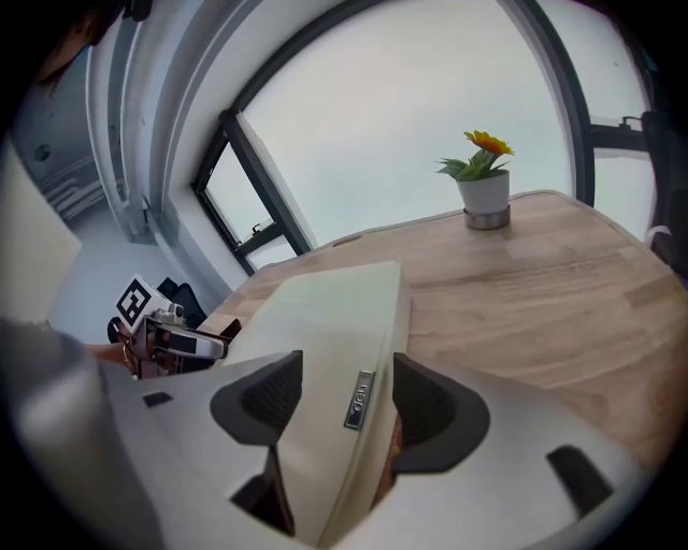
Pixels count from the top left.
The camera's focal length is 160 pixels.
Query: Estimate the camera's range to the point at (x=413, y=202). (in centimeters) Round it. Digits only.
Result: 75
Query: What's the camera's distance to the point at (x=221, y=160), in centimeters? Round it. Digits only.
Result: 93
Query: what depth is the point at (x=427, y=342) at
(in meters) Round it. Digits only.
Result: 0.15
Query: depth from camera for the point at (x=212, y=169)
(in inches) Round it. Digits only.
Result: 39
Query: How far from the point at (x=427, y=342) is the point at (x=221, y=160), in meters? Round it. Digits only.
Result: 1.63
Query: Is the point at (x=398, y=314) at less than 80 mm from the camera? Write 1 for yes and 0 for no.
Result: 0
